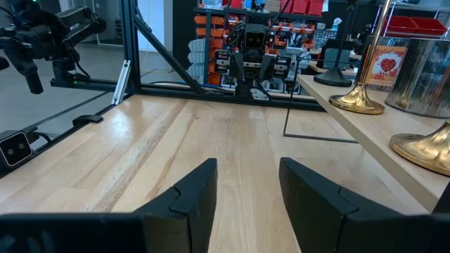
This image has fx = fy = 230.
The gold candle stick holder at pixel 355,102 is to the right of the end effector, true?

Yes.

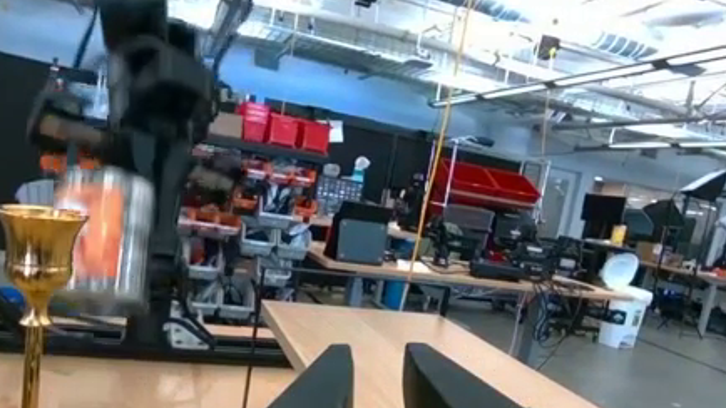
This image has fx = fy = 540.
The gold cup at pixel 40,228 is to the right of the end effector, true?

No.

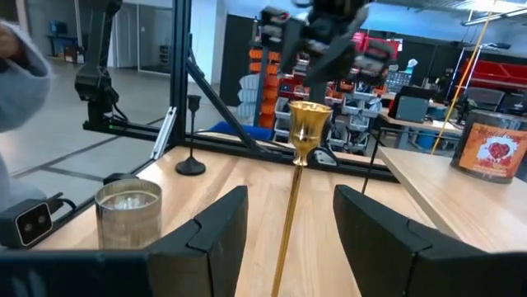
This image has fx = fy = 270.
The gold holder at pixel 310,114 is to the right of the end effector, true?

Yes.

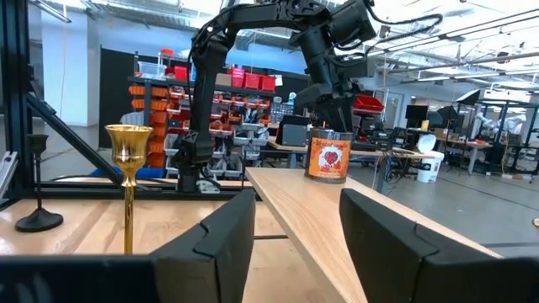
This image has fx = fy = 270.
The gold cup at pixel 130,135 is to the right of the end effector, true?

No.

